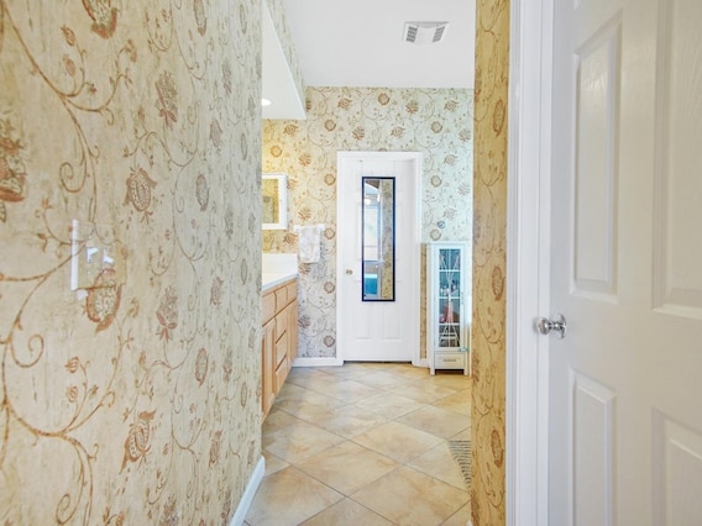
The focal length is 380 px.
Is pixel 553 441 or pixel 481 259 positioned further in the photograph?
pixel 481 259

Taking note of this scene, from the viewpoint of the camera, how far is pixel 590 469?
2.87 feet

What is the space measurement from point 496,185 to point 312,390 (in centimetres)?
246

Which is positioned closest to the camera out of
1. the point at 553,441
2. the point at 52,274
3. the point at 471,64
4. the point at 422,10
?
the point at 52,274

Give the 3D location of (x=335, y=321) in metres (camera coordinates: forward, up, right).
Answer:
(3.86, -0.59, -0.15)

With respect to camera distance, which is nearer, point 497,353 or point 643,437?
point 643,437

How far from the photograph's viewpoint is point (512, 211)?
3.55 feet

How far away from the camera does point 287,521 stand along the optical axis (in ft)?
5.34

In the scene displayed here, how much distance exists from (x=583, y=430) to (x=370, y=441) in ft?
5.28

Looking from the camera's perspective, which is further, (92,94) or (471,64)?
(471,64)

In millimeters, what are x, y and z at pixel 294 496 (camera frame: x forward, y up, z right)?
(1788, -1093, -260)

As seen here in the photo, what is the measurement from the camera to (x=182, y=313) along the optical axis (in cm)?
105

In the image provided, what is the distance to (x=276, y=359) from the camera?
8.74 ft

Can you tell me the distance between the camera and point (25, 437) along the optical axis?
21.1 inches

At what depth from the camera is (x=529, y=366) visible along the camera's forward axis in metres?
1.06

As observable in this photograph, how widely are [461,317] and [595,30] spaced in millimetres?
3004

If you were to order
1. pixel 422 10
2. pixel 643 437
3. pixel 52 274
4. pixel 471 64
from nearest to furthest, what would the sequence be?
pixel 52 274, pixel 643 437, pixel 422 10, pixel 471 64

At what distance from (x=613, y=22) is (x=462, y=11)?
2091 millimetres

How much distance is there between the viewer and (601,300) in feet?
2.76

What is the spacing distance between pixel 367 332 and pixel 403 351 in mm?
418

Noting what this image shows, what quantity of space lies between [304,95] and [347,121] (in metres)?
0.48

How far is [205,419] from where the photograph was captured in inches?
47.9

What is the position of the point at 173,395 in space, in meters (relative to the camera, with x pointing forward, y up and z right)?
(0.99, -0.34, -0.45)
